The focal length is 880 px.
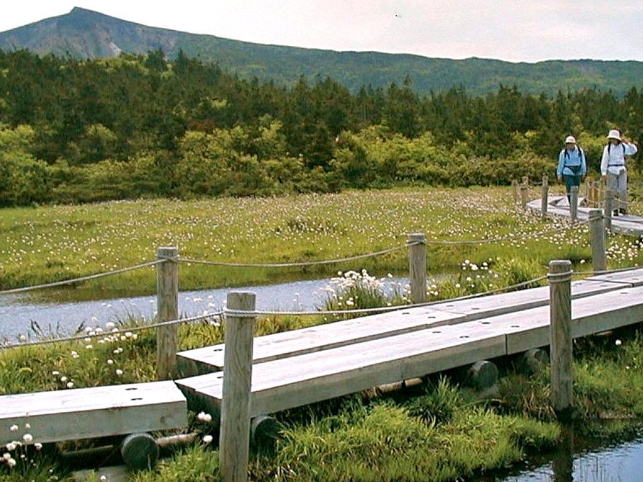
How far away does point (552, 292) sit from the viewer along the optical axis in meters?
7.85

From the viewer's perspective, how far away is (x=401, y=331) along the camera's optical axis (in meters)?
8.71

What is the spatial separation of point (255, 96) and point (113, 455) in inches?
2260

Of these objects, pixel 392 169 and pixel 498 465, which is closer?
pixel 498 465

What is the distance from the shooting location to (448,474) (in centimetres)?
668

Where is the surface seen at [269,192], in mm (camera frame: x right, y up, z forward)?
(-2954, 2775, 50156)

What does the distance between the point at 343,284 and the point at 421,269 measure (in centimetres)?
119

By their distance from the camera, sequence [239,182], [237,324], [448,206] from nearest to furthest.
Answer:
[237,324] → [448,206] → [239,182]

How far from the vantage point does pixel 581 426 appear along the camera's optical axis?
7.85m

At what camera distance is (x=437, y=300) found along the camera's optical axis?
34.2 ft

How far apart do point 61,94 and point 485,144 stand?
29361 millimetres

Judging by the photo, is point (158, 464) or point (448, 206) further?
point (448, 206)

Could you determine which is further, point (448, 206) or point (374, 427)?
point (448, 206)

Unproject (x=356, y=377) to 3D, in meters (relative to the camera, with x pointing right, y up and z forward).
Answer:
(0.28, -1.11, 7.13)

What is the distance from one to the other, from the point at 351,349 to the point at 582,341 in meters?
3.22

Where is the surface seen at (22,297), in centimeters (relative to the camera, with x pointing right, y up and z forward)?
(-625, -118, 1841)

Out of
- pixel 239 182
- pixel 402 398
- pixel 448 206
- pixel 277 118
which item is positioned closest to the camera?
pixel 402 398

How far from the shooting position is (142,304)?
1606cm

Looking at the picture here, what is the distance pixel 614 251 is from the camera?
16375 millimetres

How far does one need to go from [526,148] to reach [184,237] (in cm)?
4159

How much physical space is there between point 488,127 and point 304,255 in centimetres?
4605

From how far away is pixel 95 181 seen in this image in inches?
1930

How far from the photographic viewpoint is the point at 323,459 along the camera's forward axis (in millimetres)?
6586
